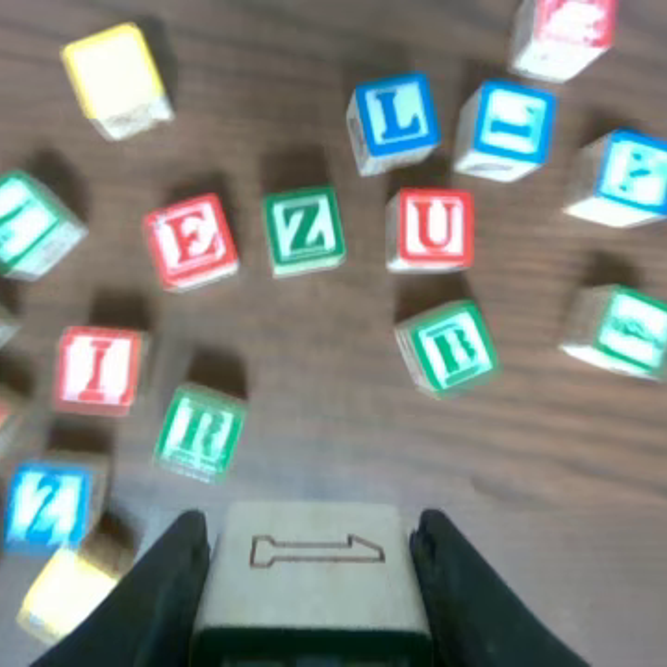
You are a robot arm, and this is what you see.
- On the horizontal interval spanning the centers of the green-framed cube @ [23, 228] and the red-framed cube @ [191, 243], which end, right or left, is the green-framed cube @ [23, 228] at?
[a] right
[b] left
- b
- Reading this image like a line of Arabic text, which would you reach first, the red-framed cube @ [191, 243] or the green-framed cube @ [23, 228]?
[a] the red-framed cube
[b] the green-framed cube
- a
